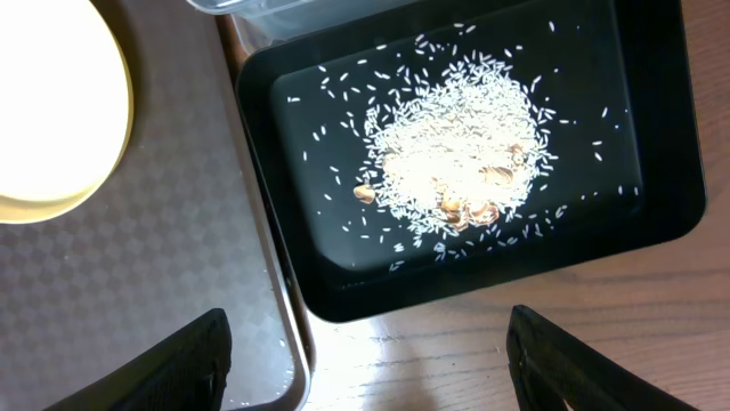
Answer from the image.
What left/right and up/down correction puts the black tray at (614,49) dead ahead of the jaws, in cm? A rough figure will do. Answer: 18 to the right / 6 up
What left/right and up/down correction puts the yellow plate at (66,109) dead ahead of the jaws, in cm? A rough figure will do. Answer: 22 to the left / 2 up
How far forward, along the gripper's axis, is the yellow plate from the tips of the jaws, in cm? A rough figure will do. Digits only. Answer: 20
Depth of the black tray from the viewer, in cm? A rough figure will do. Digits only. Answer: 26
